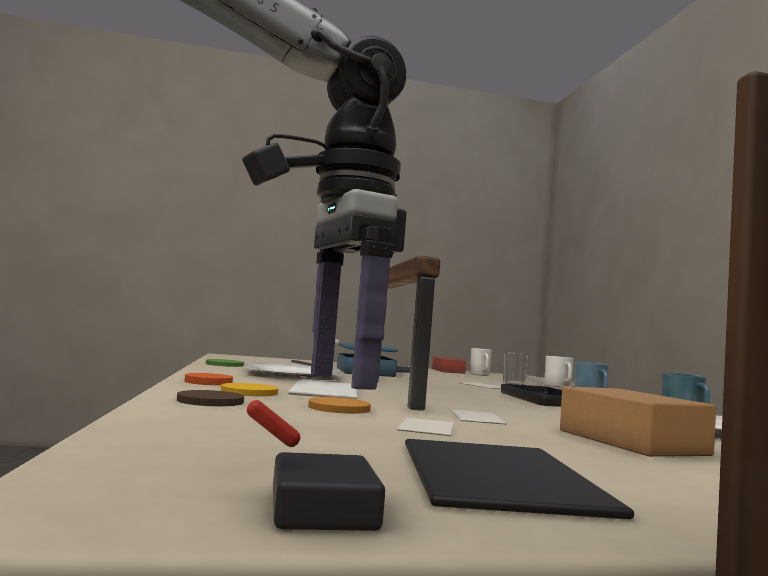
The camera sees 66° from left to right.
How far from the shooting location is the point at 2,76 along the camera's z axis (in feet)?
11.435

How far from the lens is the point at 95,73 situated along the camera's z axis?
358.5cm

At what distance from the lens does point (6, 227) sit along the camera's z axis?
11.322 feet

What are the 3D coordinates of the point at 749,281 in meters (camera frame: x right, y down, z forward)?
(0.211, -0.004, 0.344)

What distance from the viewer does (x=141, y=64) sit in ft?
11.935

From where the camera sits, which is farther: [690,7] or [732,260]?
[690,7]

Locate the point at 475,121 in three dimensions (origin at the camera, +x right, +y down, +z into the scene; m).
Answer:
(0.621, -1.130, 4.035)

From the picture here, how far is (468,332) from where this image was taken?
3.954 meters

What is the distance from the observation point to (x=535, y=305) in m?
4.054

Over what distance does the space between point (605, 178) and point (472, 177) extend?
2.942 ft

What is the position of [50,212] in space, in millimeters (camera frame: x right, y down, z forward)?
(-1964, -445, 3500)

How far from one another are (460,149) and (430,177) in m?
0.290

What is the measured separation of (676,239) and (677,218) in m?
0.100

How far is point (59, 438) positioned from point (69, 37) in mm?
2380

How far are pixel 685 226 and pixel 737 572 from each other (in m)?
2.714

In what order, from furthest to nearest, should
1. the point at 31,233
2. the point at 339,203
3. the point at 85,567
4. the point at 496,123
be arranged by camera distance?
1. the point at 496,123
2. the point at 31,233
3. the point at 339,203
4. the point at 85,567

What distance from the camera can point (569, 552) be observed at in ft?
1.397

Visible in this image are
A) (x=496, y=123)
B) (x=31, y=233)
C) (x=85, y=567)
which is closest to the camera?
(x=85, y=567)

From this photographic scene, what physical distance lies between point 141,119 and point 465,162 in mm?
2072

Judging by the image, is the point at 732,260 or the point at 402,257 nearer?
the point at 732,260

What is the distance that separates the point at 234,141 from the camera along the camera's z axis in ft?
12.212

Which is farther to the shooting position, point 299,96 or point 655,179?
point 299,96

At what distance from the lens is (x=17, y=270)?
11.322 feet
